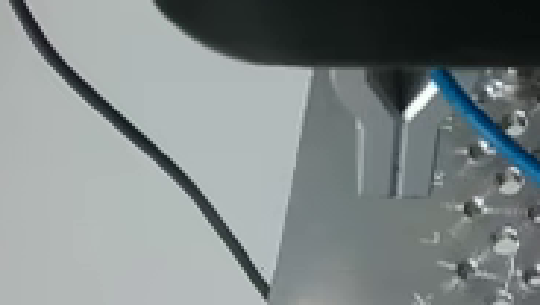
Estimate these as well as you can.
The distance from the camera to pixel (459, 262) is 27.1 cm.
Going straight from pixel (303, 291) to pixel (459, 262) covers 5.0 cm.
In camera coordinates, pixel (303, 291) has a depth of 28.3 cm.
